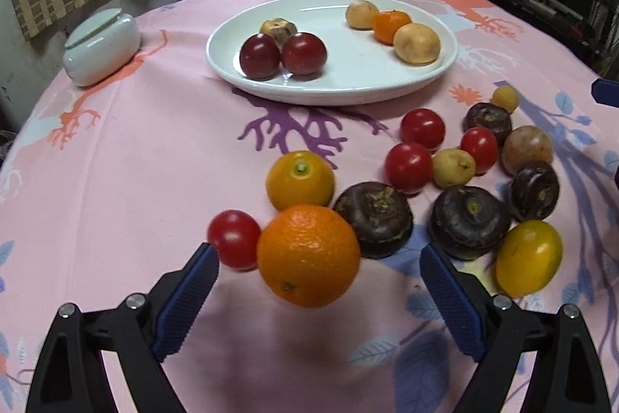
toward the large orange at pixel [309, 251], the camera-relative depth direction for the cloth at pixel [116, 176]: closer
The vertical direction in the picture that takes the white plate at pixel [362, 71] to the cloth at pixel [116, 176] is down.
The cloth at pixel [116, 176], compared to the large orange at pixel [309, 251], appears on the left side in the image.
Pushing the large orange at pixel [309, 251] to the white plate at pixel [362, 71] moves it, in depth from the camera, farther
